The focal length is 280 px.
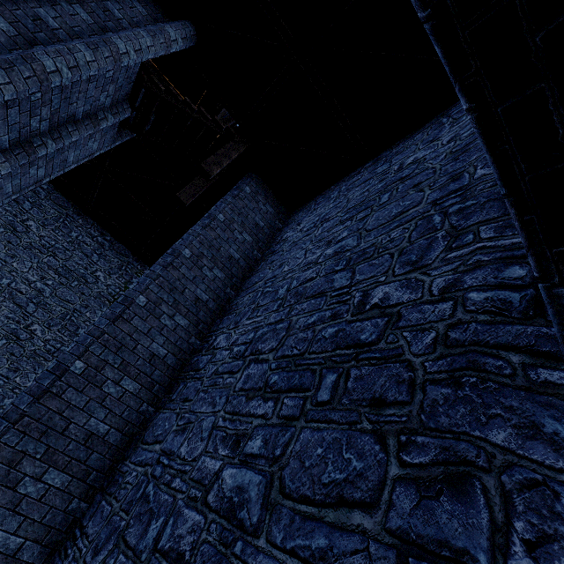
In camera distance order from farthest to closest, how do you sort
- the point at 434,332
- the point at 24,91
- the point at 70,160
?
the point at 70,160 > the point at 24,91 > the point at 434,332

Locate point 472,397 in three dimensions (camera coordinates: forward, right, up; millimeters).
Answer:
(1731, 1171, -712)

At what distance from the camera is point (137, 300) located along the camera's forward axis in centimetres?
552

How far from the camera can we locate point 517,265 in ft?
6.99

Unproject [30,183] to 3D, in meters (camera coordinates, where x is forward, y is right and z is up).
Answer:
(6.24, -5.57, 2.18)

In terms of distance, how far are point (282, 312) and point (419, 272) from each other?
2154mm

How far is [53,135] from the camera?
5.41 m

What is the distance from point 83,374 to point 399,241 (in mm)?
5300

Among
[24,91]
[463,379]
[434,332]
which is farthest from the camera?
[24,91]

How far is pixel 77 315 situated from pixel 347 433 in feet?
49.4

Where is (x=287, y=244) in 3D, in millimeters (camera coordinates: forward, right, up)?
(6938, 141, 921)

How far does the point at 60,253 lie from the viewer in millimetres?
13500

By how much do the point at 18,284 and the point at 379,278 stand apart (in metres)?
15.4

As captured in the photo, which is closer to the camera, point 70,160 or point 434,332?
point 434,332

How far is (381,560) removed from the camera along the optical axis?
1.49 meters

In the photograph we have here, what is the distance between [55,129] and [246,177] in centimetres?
458

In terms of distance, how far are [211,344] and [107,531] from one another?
2937 mm

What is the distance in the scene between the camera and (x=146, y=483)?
361cm

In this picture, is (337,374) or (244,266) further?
(244,266)

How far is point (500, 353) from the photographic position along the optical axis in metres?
1.79

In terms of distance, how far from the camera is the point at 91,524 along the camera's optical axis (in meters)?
3.82

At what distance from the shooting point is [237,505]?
2.38 metres

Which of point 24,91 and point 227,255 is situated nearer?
point 24,91
